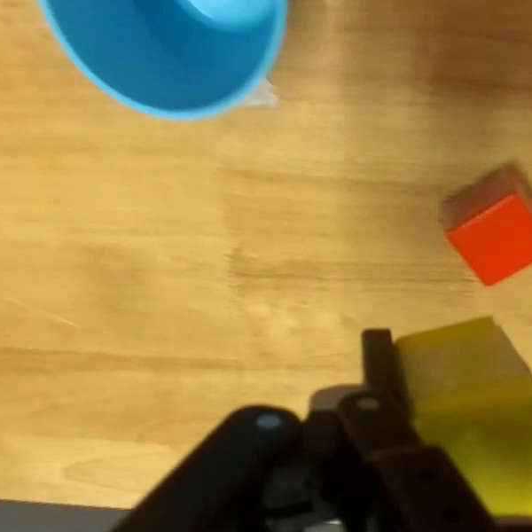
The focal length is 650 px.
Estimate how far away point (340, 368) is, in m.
0.421
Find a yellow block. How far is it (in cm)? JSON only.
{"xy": [478, 406], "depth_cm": 13.9}
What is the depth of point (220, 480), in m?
0.101
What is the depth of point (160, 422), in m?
0.465
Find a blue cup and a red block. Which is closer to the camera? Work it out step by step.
Blue cup: at (175, 54), depth ≈ 27.5 cm
Red block: at (494, 215), depth ≈ 32.0 cm
Comparison: 27.5 < 32.0
Closer: blue cup
